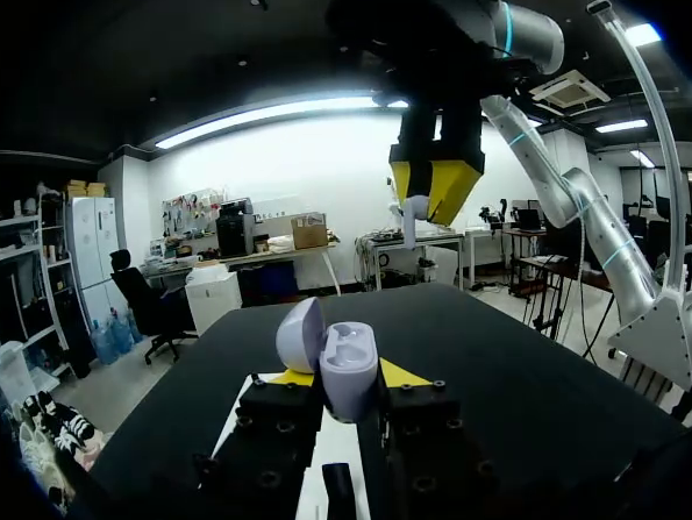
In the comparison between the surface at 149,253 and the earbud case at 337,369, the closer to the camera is the earbud case at 337,369.
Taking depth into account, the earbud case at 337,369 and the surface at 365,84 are 326 cm apart.
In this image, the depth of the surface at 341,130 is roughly 297 cm.
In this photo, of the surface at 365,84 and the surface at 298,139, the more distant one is the surface at 298,139.
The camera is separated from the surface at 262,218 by 298 cm.
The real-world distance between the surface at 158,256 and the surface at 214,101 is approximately 222 cm.
